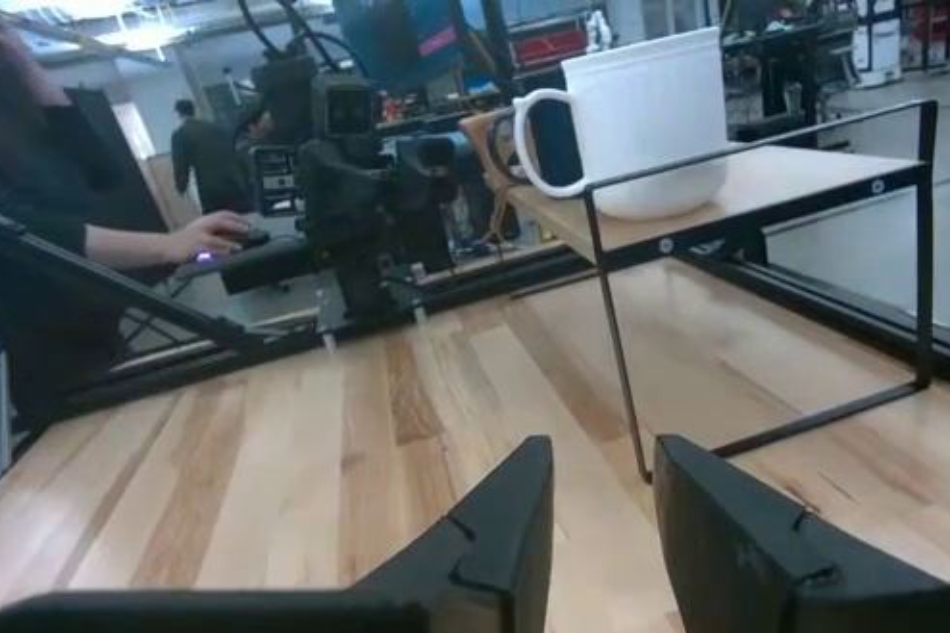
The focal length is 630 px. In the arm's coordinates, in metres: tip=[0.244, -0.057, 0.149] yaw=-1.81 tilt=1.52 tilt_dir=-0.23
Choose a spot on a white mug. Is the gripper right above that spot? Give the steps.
White mug: at (645, 87)
Going straight down, the gripper lands: below the picture
Error right in the picture ≈ 0.049 m
Error up in the picture ≈ 0.252 m
Picture right, in the arm's axes = (cos(yaw), sin(yaw)) = (cos(-1.81), sin(-1.81)) = (-0.237, -0.972)
Picture up, in the arm's axes = (-sin(yaw), cos(yaw)) = (0.972, -0.237)
Move = error right × picture right + error up × picture up = 0.049 × (-0.237, -0.972) + 0.252 × (0.972, -0.237) = (0.233, -0.107) m
Goal = tip + move = (0.244, -0.057) + (0.233, -0.107) = (0.477, -0.164) m
Distance to move = √(0.233² + (-0.107)²) = 0.256 m
Lined up (within 0.02 m)? 0.256 ≥ 0.02, so no
